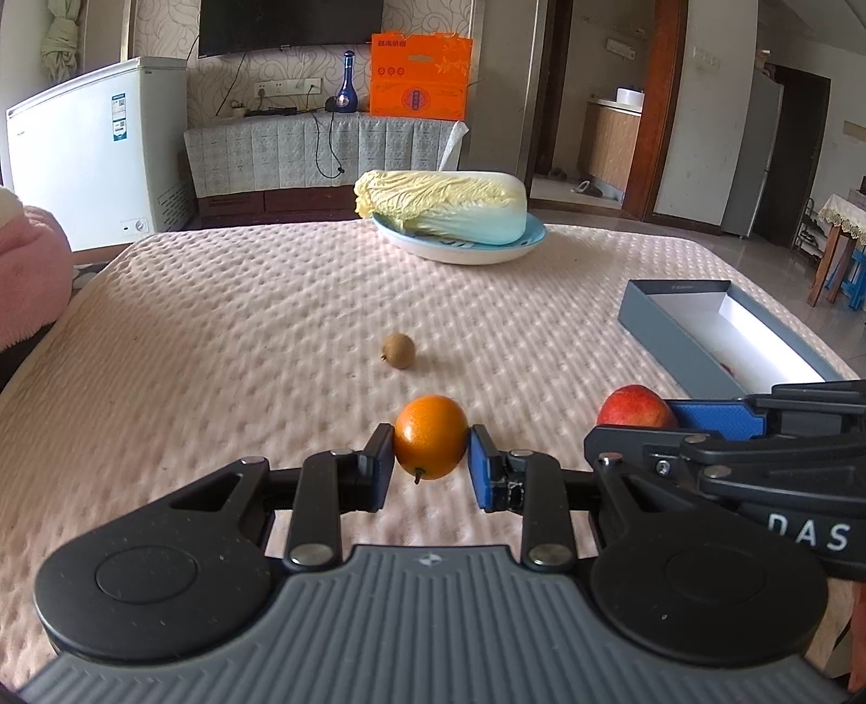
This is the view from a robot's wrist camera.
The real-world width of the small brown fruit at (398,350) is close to 22 millimetres.
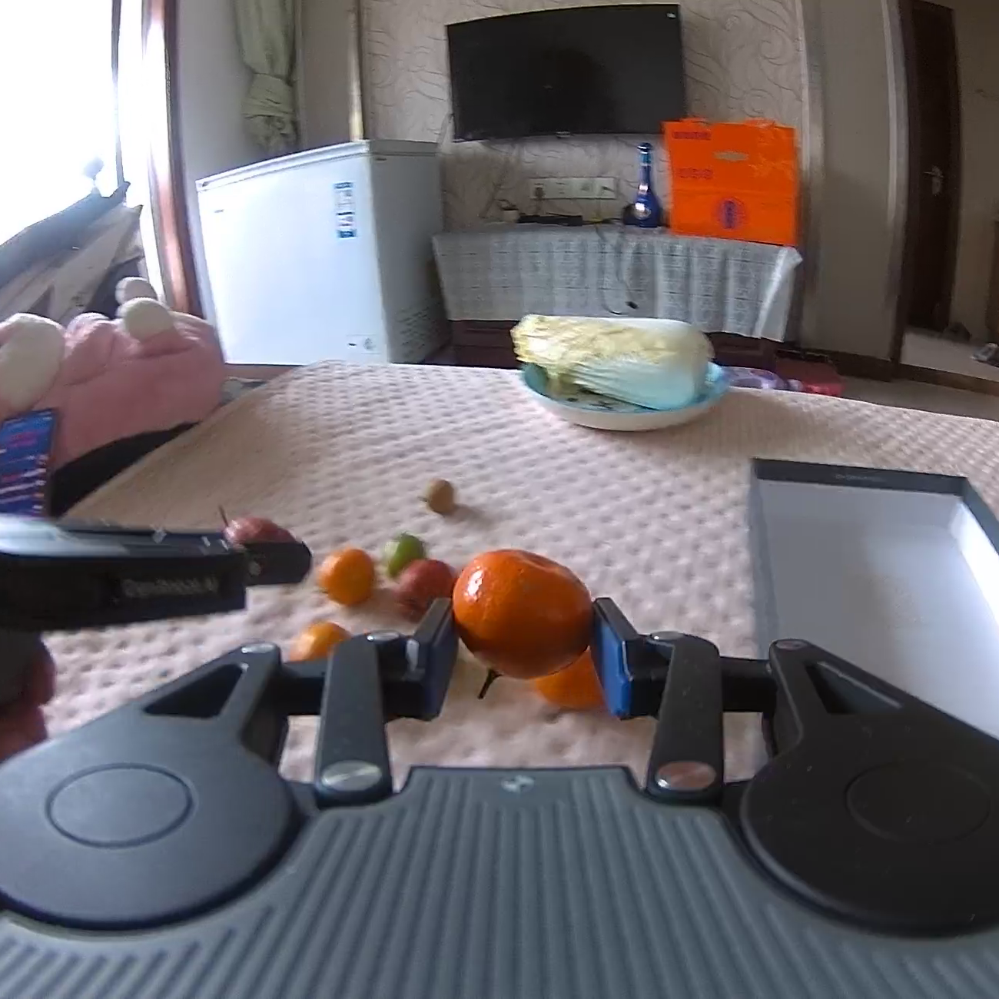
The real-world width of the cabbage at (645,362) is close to 75 millimetres.
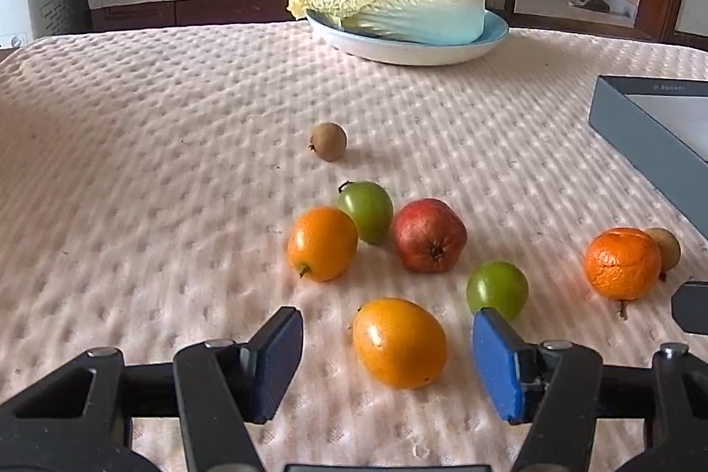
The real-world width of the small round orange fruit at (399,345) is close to 38 millimetres.
